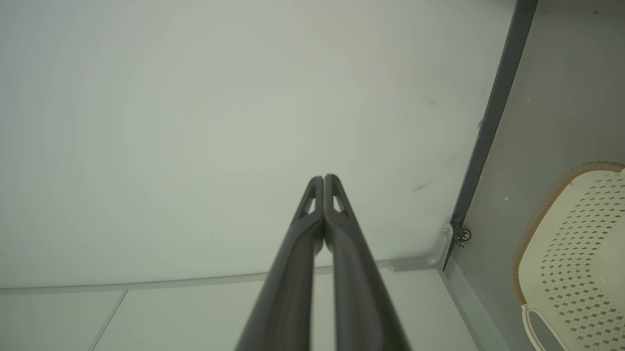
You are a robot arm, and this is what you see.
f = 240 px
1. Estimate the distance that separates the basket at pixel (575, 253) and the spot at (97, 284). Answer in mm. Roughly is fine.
1389 millimeters
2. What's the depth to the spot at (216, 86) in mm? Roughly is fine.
512 millimeters
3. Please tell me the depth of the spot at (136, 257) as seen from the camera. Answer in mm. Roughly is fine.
813 millimeters
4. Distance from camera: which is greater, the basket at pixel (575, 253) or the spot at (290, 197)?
the spot at (290, 197)
